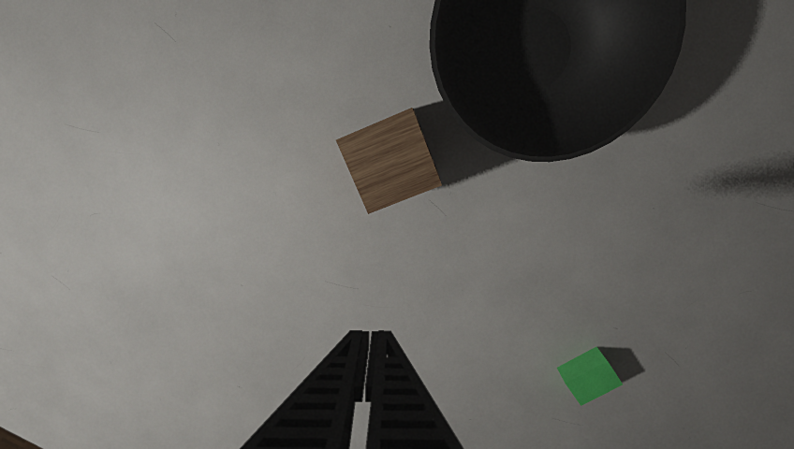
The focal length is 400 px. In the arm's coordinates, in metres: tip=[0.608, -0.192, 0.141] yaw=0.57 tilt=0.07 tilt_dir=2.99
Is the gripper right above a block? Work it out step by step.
Block: pixel (389, 161)
Spot straight below the gripper: (396, 222)
Offset right in the picture ≈ -0.002 m
Offset up in the picture ≈ 0.051 m
Picture right, in the arm's axes = (cos(yaw), sin(yaw)) = (cos(0.57), sin(0.57)) = (0.842, 0.540)
Picture up, in the arm's axes = (-sin(yaw), cos(yaw)) = (-0.540, 0.842)
Move = offset right × picture right + offset up × picture up = -0.002 × (0.842, 0.540) + 0.051 × (-0.540, 0.842) = (-0.029, 0.042) m
Goal = tip + move = (0.608, -0.192) + (-0.029, 0.042) = (0.579, -0.150) m
Distance to move = √((-0.029)² + 0.042²) = 0.051 m
Lined up (within 0.02 m)? 0.051 ≥ 0.02, so no
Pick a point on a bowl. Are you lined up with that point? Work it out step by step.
Bowl: pixel (552, 69)
Spot straight below the gripper: (396, 222)
Offset right in the picture ≈ 0.100 m
Offset up in the picture ≈ 0.107 m
Picture right, in the arm's axes = (cos(yaw), sin(yaw)) = (cos(0.57), sin(0.57)) = (0.842, 0.540)
Picture up, in the arm's axes = (-sin(yaw), cos(yaw)) = (-0.540, 0.842)
Move = offset right × picture right + offset up × picture up = 0.100 × (0.842, 0.540) + 0.107 × (-0.540, 0.842) = (0.026, 0.144) m
Goal = tip + move = (0.608, -0.192) + (0.026, 0.144) = (0.634, -0.048) m
Distance to move = √(0.026² + 0.144²) = 0.146 m
Lined up (within 0.02 m)? 0.146 ≥ 0.02, so no
